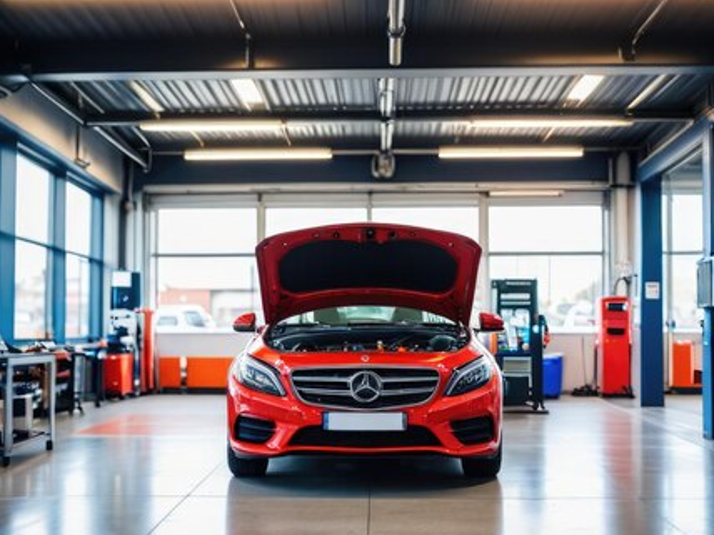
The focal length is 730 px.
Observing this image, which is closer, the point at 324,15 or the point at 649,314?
the point at 324,15

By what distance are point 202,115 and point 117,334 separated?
377cm

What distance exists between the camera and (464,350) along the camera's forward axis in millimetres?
4653

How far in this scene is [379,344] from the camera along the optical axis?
487 cm

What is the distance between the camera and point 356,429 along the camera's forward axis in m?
4.29

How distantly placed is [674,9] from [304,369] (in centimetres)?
466

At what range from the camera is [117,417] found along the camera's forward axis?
28.6 feet

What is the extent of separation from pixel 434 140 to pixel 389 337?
6.87 m

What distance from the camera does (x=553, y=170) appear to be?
1205cm

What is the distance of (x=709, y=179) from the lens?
24.1 ft

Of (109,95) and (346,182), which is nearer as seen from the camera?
(109,95)

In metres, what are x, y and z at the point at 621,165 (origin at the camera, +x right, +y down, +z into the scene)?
(4.31, -1.66, 11.70)

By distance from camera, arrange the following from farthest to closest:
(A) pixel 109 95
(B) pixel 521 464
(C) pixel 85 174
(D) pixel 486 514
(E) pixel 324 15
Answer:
(C) pixel 85 174, (A) pixel 109 95, (E) pixel 324 15, (B) pixel 521 464, (D) pixel 486 514

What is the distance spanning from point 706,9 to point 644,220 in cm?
445

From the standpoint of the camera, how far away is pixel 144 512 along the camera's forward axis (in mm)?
4064

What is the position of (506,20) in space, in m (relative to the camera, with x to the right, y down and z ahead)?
(1.39, -2.29, 6.73)

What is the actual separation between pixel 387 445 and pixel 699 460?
2.84m

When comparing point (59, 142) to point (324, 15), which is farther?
point (59, 142)

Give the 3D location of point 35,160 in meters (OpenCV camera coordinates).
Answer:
(-4.27, -1.42, 9.90)

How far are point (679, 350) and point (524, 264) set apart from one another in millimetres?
2820

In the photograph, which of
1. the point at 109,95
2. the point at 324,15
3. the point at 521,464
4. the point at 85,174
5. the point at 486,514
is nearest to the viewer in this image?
the point at 486,514

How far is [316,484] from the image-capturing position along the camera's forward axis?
471 centimetres

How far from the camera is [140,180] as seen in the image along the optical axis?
1241cm
